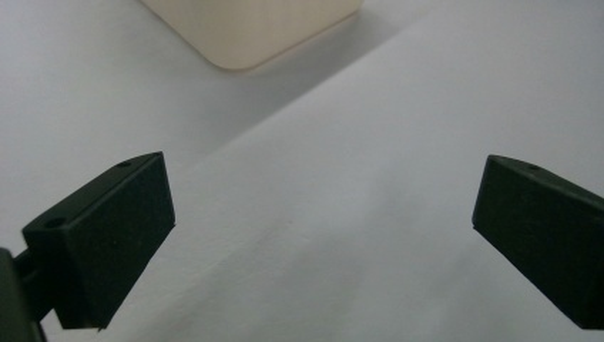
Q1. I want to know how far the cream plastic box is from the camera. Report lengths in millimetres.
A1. 168

